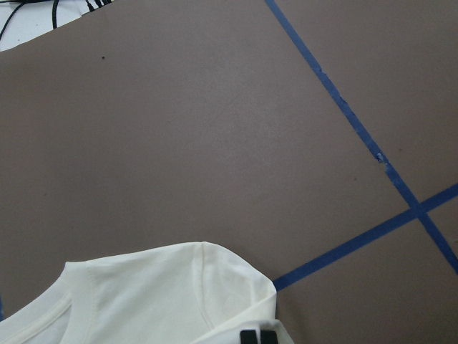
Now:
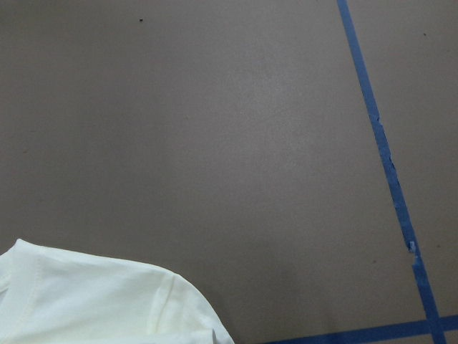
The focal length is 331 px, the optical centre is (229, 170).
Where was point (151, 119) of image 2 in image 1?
[140, 132]
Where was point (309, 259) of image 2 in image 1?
[303, 195]
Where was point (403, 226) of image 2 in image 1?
[368, 144]
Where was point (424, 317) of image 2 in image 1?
[408, 207]
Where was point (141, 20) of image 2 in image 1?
[103, 57]
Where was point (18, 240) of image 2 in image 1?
[66, 263]
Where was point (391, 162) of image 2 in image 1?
[342, 99]
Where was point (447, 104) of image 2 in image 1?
[371, 40]
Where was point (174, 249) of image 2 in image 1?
[195, 226]
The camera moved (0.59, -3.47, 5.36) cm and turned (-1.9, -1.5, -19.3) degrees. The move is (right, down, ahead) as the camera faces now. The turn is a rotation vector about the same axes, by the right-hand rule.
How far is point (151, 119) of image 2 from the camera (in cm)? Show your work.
Same point in image 1: (140, 132)
Lens distortion: small
Without the rotation = (140, 132) rotated by (1.9, 1.5, 19.3) degrees = (168, 95)
Shift in y = 95 - 119 = -24 px
Pixels from centre = 95 - 170 = -75 px
Depth = (focal length * move down - pixels from centre * move ahead) / shift = (331 * (-3.47) - (-75) * 5.36) / (-24) = (-1148.57 - (-402)) / (-24) = -746.57 / (-24) = 31.1 cm
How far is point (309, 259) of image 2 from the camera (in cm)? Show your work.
Same point in image 1: (303, 195)
Lens distortion: small
Without the rotation = (303, 195) rotated by (1.9, 1.5, 19.3) degrees = (301, 209)
Shift in y = 209 - 259 = -50 px
Pixels from centre = 209 - 170 = 39 px
Depth = (focal length * move down - pixels from centre * move ahead) / shift = (331 * (-3.47) - 39 * 5.36) / (-50) = (-1148.57 - 209.04) / (-50) = -1357.61 / (-50) = 27.2 cm
